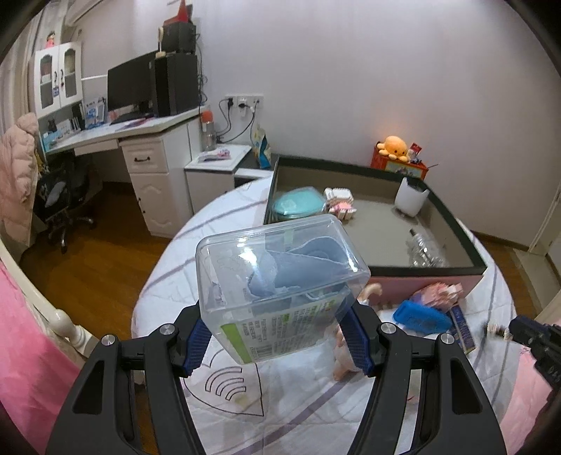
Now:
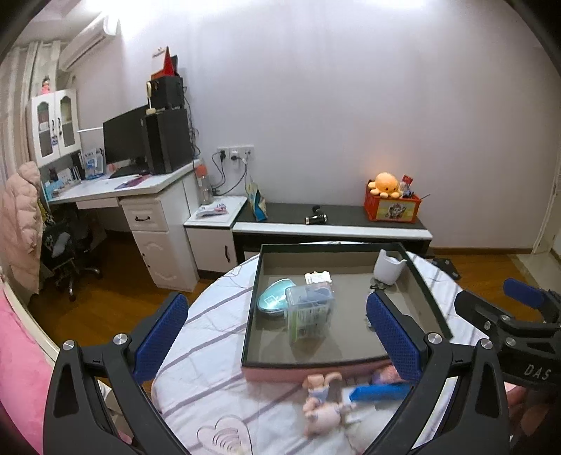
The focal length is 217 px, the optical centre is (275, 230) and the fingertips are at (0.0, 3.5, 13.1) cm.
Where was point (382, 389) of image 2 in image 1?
[428, 311]
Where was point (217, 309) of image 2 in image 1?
[223, 219]
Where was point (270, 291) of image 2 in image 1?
[287, 197]
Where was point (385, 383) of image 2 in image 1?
[428, 306]
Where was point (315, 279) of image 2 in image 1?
[336, 194]
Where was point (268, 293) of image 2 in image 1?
[285, 198]
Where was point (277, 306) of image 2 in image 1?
[296, 210]
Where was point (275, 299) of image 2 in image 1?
[294, 204]
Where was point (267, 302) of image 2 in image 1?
[285, 207]
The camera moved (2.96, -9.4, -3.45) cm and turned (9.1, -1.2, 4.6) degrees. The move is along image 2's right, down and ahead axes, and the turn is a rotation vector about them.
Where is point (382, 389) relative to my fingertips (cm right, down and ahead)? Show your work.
Same point in image 1: (428, 311)
Lens distortion: significant, but it mostly cancels in the depth
With the camera's turn undone = (428, 311) rotated by (-9.1, 1.2, -4.6) degrees = (454, 340)
Shift in x = 454 - 382 = 72 px
Pixels from centre = 454 - 275 = 179 px
Depth = (focal length * move right - pixels from centre * move ahead) / shift = (217 * 2.96 - 179 * (-3.45)) / 72 = (642.32 - (-617.55)) / 72 = 1259.87 / 72 = 17.5 cm
Right of the camera ~ 12.2 cm
Down from the camera ~ 18.3 cm
From the fingertips = (right, down, depth) - fingertips = (12.2, 18.3, 17.5) - (0.0, 3.5, 13.1) = (12.2, 14.8, 4.4) cm
Is that point where the fingertips would close? no
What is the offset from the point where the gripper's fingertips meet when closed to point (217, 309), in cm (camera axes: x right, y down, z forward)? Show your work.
Same point in image 1: (223, 219)
Lens distortion: too large to triangulate
Estimated depth ~ 33.7 cm
Right of the camera ~ -9.7 cm
Down from the camera ~ 13.2 cm
From the fingertips = (right, down, depth) - fingertips = (-9.7, 13.2, 33.7) - (0.0, 3.5, 13.1) = (-9.7, 9.7, 20.6) cm
Is that point where the fingertips would close? no
